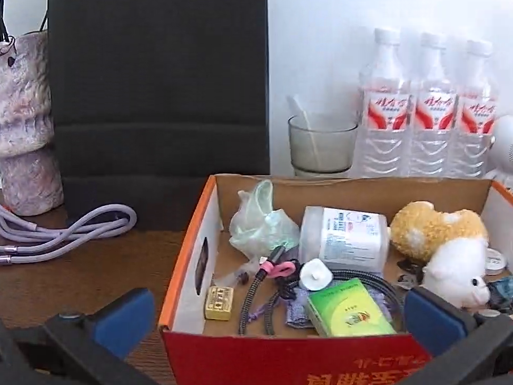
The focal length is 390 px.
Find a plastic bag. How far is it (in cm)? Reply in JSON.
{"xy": [259, 227], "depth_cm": 36.7}
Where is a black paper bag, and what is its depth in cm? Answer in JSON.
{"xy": [157, 43], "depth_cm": 36.7}
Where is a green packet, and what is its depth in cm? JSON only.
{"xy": [344, 307], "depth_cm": 28.8}
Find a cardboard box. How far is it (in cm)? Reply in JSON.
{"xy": [213, 362], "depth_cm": 22.3}
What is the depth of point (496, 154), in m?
0.473
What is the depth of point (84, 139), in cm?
40.9
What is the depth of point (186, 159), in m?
0.418
